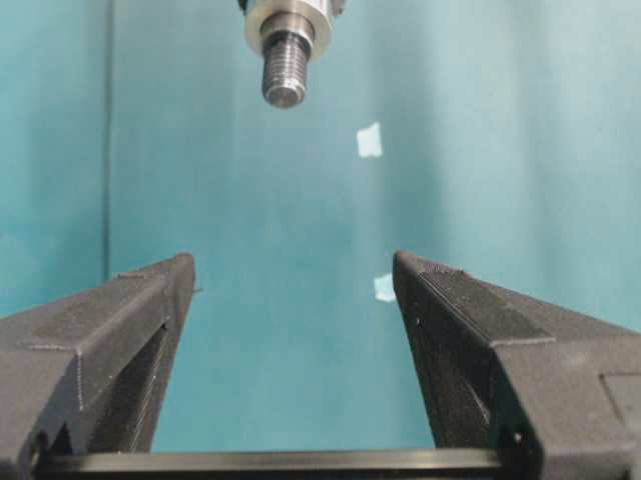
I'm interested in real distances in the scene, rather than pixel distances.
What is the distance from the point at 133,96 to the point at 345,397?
0.670 ft

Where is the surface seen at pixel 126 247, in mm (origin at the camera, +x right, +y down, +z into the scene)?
(-96, 6, 338)

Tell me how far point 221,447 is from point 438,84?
8.65 inches

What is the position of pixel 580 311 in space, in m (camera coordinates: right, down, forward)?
(0.131, 0.036, 0.306)

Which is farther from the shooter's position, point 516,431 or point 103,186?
point 103,186

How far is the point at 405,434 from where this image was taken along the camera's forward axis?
0.299 m

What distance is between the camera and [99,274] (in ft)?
1.102

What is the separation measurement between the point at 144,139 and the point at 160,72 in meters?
0.042

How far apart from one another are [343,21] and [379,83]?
0.045 metres

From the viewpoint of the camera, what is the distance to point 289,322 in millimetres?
319

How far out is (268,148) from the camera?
34.6 centimetres

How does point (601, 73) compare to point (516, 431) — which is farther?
point (601, 73)

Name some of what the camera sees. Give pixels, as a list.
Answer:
- shaft (283, 75)

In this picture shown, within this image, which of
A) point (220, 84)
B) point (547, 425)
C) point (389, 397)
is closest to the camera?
point (547, 425)

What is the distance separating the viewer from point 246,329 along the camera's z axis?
320 mm

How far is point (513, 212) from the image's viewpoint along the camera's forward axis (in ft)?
1.060

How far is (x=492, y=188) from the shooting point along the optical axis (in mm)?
328

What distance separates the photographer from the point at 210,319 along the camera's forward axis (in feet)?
1.060
